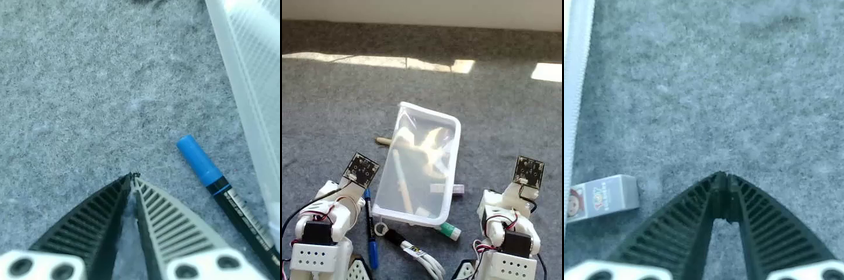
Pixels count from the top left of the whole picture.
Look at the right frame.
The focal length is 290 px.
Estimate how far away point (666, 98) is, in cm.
15.3
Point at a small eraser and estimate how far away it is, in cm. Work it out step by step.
Pixel: (601, 197)
Edges: (597, 179), (604, 214)
Size in the image = sqrt((604 - 597)^2 + (214 - 179)^2) = 36 px
Physical size: about 1.6 cm
Distance from the camera = focal length * physical size / size in the image = 290 * 1.6 / 36 = 12.9 cm
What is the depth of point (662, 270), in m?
0.07
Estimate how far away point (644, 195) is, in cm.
14.4
